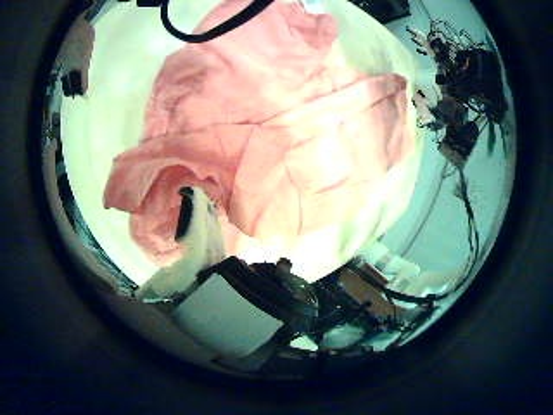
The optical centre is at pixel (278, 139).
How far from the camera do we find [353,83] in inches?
6.25

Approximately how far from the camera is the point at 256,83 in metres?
0.13

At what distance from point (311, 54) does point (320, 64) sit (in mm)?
21

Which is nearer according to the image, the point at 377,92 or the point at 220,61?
the point at 220,61

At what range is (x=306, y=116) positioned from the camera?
14.3 cm

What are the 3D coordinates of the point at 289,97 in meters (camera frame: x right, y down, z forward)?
(0.012, -0.046, 0.138)

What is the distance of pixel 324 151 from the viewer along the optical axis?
0.15 metres

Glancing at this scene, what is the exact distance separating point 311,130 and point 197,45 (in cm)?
15.2

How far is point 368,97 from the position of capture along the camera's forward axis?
0.17 m

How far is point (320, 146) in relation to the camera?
14.8 centimetres

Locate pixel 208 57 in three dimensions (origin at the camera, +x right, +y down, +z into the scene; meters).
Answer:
(-0.070, -0.082, 0.107)

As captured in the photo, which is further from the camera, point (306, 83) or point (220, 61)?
point (306, 83)

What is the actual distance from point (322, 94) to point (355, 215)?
281 mm

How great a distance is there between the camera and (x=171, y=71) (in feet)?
0.31

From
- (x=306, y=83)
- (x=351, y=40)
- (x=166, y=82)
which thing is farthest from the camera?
(x=351, y=40)

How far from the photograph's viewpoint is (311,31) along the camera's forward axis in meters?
0.12

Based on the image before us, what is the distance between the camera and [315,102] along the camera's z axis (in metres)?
0.14

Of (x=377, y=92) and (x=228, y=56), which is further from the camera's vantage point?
(x=377, y=92)

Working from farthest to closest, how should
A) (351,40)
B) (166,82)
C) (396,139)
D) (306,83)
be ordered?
(396,139), (351,40), (306,83), (166,82)

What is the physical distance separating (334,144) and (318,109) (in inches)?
1.86

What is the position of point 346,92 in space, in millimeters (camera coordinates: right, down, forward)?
(89, -62, 154)

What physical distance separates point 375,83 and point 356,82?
5.2cm

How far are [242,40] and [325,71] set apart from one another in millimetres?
108
